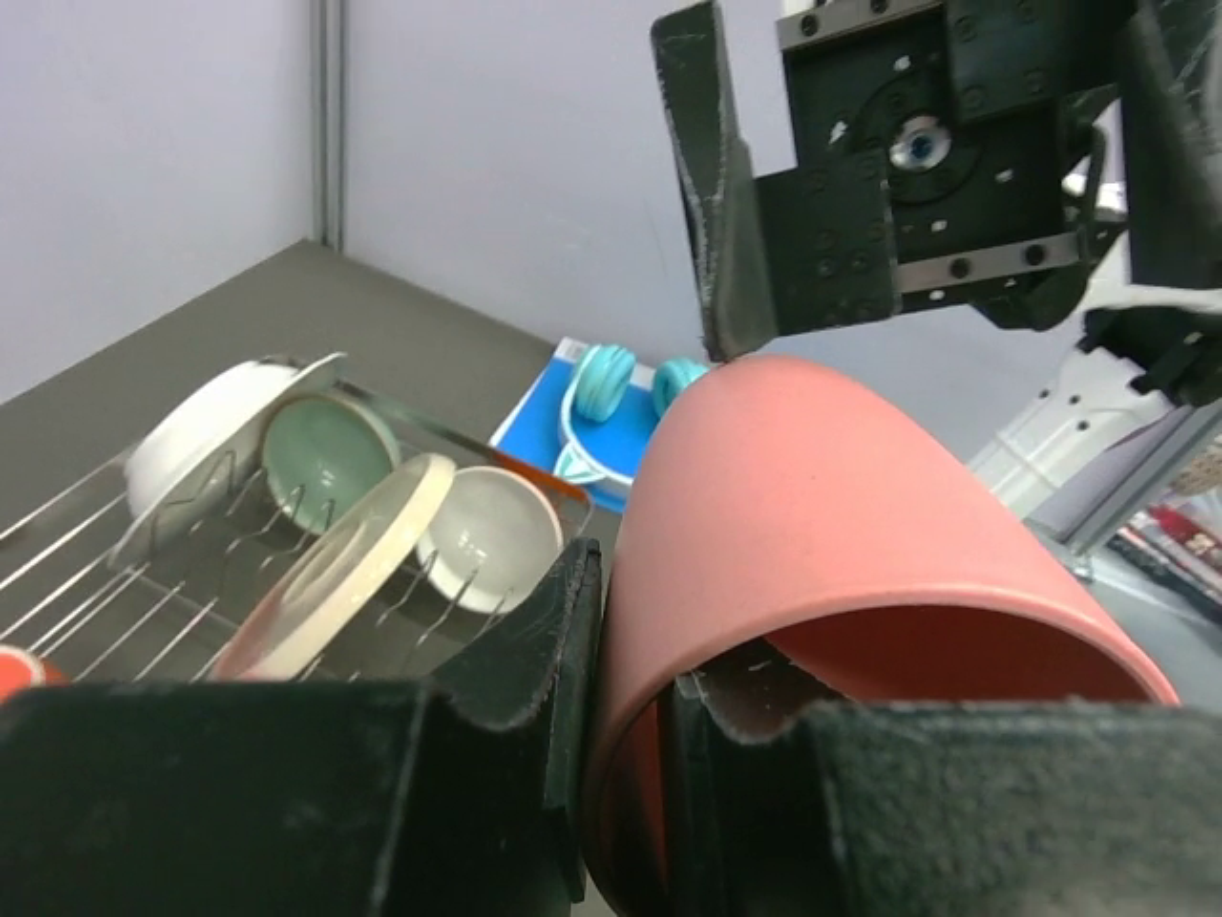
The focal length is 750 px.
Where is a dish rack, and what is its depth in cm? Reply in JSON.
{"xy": [159, 619], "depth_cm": 54.8}
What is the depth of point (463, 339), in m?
0.892
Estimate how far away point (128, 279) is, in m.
0.730
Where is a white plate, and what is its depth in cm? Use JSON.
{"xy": [188, 507], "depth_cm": 54.7}
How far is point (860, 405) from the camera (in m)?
0.137
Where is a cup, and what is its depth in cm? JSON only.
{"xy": [799, 516], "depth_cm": 9.8}
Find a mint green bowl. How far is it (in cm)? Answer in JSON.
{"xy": [329, 449], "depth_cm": 60.0}
